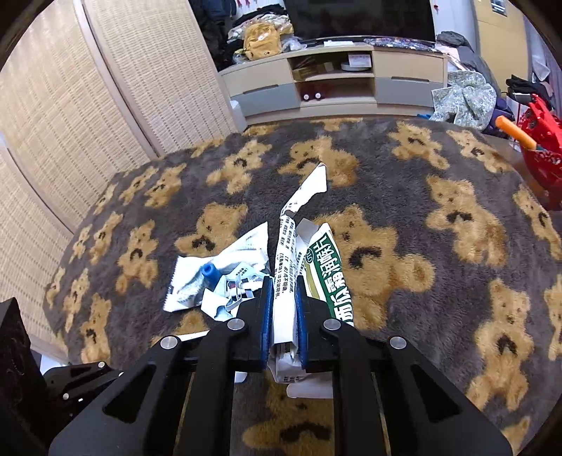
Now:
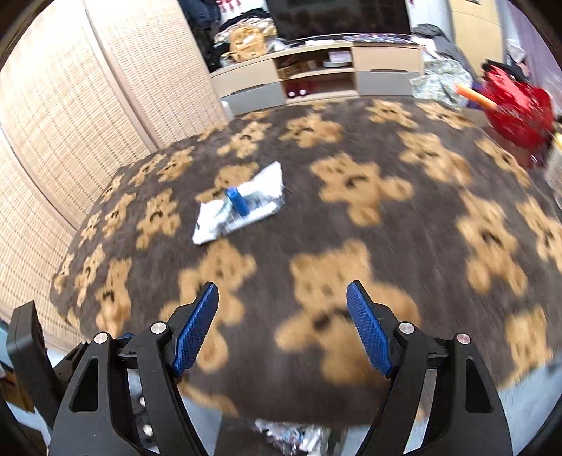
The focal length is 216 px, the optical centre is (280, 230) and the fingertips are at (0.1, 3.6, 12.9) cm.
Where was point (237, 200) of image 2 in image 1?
[211, 276]
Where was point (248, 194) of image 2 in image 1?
[225, 265]
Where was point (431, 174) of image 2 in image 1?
[460, 251]
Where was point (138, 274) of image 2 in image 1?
[116, 323]
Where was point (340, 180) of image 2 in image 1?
[344, 252]
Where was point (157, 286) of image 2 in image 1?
[133, 343]
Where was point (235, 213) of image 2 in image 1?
[208, 288]
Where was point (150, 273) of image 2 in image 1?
[127, 327]
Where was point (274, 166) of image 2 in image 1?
[260, 228]
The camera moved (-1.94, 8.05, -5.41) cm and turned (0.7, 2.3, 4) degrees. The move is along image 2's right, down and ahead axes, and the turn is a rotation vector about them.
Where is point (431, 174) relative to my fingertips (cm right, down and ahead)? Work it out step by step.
In image 1: (460, 251)
Lens distortion: too large to triangulate
Depth by eye ≈ 21.8 cm
Right of the camera ≈ 19.1 cm
Down from the camera ≈ -7.1 cm
Offset = (right, down, depth) − fingertips = (19.1, -7.1, 21.8) − (0.1, 3.6, 12.9) = (19.0, -10.7, 8.9) cm
Is that point where the fingertips would close? no
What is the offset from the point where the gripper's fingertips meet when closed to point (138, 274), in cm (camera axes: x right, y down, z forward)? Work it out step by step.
In image 1: (116, 323)
Lens distortion: too large to triangulate
Depth by eye ≈ 25.2 cm
Right of the camera ≈ -20.0 cm
Down from the camera ≈ 6.2 cm
Offset = (right, down, depth) − fingertips = (-20.0, 6.2, 25.2) − (0.1, 3.6, 12.9) = (-20.1, 2.6, 12.3) cm
Is that point where the fingertips would close? no
